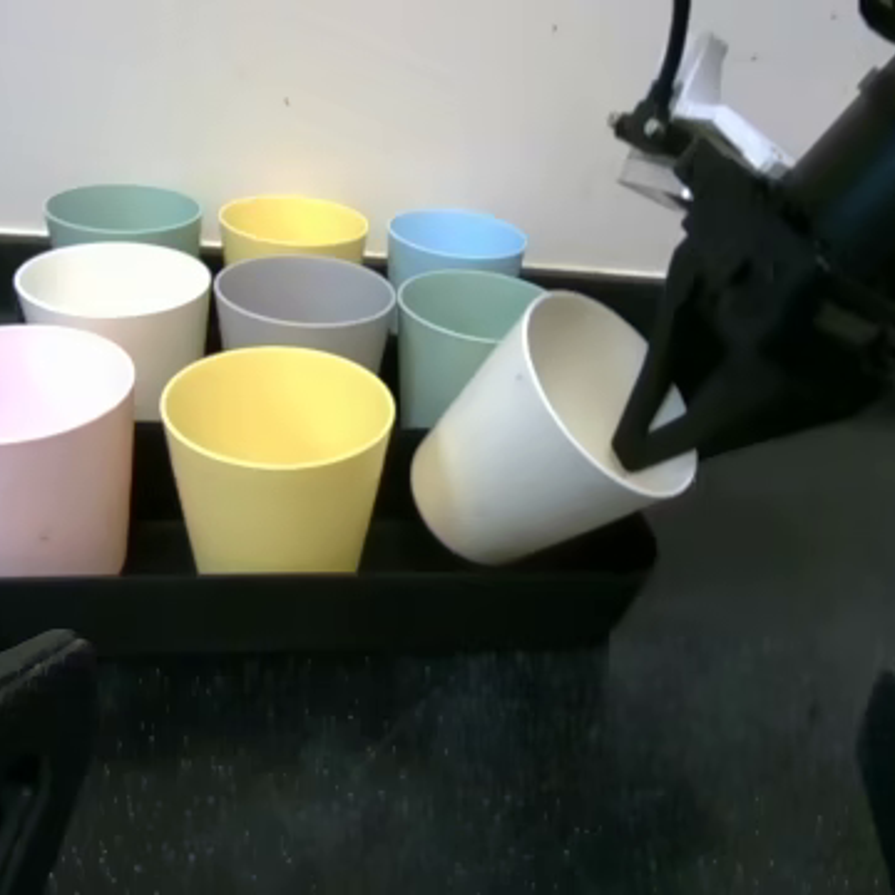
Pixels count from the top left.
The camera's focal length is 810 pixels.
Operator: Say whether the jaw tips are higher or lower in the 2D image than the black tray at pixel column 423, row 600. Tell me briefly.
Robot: In the 2D image, the jaw tips appear lower than the black tray at pixel column 423, row 600.
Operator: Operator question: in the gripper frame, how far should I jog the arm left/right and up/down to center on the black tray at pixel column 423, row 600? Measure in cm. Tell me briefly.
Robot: You'd move 1.5 centimetres left and 9.4 centimetres down.
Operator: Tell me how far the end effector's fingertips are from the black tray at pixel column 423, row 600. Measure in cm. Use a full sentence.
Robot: The black tray at pixel column 423, row 600 is located 17.9 centimetres from the end effector's fingertips.
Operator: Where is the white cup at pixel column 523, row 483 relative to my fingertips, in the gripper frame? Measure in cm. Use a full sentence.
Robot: It's 1.7 centimetres right, 4.7 centimetres down and 15.1 centimetres forward in the gripper's frame.
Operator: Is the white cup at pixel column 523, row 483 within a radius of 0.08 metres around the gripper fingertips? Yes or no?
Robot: No.
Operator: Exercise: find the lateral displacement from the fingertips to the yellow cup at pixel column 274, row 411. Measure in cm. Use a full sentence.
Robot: To line the gripper up with the yellow cup at pixel column 274, row 411, it needs to move 7.3 centimetres left.
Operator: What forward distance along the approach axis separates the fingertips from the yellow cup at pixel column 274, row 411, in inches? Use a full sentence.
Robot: The forward distance from the fingertips along the tool axis to the yellow cup at pixel column 274, row 411 is 7.8 inches.
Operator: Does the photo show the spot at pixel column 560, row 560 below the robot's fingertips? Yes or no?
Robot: No.
